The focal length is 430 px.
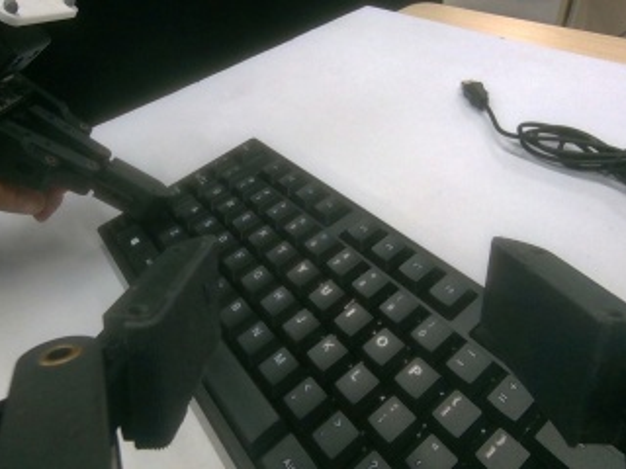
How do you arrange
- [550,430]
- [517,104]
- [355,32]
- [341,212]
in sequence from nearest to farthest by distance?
[550,430]
[341,212]
[517,104]
[355,32]

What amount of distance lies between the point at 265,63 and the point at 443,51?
0.606ft

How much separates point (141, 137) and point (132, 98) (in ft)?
0.303

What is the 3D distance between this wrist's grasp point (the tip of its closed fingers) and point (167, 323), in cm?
5.4

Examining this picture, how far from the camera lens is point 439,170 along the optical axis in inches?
11.31

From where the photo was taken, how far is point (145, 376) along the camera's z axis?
0.218 ft

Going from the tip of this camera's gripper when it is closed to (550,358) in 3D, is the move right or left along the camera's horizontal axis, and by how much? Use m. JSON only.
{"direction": "right", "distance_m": 0.035}

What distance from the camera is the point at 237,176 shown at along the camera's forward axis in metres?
0.283

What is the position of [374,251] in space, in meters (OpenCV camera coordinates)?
(0.031, 0.008, 0.214)

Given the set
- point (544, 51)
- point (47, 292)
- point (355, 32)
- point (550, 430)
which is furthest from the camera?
point (355, 32)

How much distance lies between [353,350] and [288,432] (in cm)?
4.2

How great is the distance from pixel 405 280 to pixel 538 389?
0.394 ft

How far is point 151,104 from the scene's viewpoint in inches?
16.89

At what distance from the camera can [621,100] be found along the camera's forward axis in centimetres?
31.2

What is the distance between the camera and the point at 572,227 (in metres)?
0.235

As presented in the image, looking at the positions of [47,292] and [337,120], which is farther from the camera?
[337,120]

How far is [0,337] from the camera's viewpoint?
24.3cm

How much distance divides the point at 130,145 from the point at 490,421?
35.2 cm

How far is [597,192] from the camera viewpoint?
251 mm

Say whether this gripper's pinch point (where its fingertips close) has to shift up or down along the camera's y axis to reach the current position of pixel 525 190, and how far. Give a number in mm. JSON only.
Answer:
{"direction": "up", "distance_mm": 34}

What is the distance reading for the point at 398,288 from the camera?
0.658ft

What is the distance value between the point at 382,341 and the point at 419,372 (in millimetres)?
20

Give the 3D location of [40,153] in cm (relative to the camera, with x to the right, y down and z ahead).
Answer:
(-13.9, -4.1, 21.5)

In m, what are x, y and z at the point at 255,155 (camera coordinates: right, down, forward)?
(-0.041, -0.056, 0.300)

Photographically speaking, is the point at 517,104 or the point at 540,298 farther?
the point at 517,104

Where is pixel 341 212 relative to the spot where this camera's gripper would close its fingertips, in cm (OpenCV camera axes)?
(0.7, -1.9, 12.9)

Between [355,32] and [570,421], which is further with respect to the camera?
[355,32]
